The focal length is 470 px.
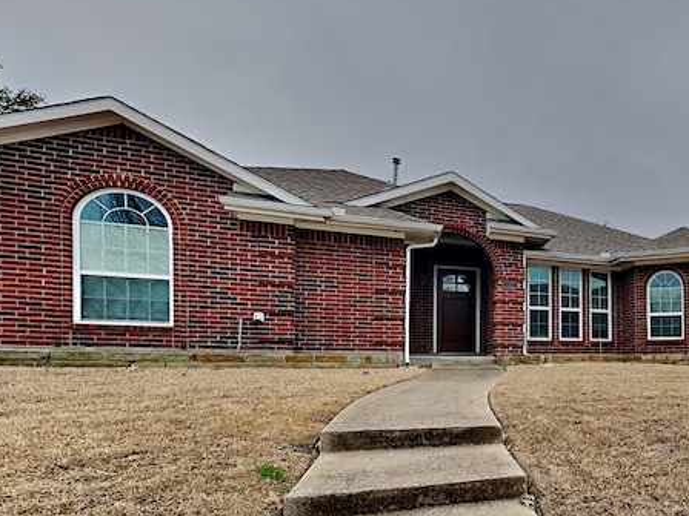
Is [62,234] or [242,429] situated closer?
[242,429]

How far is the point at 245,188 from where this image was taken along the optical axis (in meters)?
8.12

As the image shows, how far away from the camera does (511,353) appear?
459 inches

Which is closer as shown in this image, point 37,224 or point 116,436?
point 116,436

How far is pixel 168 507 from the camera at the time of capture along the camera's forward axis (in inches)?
92.9

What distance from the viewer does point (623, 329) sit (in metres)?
14.3

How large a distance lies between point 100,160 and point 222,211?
6.66ft

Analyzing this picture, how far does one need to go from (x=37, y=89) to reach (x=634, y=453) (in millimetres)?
27969

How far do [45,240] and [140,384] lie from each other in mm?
3156

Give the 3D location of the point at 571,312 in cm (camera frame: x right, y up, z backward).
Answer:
(642, -155, -1395)

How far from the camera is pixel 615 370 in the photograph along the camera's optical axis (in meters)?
9.02

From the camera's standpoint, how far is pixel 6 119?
6.42 metres

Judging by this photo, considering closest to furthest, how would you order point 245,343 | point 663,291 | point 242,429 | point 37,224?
point 242,429, point 37,224, point 245,343, point 663,291

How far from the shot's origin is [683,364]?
11.7 m

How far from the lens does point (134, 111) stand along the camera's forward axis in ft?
23.4

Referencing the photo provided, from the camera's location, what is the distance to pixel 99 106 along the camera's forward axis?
692cm

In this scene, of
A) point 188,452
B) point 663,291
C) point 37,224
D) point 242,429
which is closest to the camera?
point 188,452

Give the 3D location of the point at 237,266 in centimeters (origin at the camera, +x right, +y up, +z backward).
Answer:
(-185, -14, -790)

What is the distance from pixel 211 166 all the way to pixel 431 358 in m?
6.23

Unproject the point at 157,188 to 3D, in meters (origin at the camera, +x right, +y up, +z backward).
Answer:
(-3.04, 1.13, -7.38)

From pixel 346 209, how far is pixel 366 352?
9.31 ft

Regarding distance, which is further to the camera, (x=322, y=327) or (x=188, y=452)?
(x=322, y=327)

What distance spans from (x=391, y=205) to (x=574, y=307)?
22.8ft
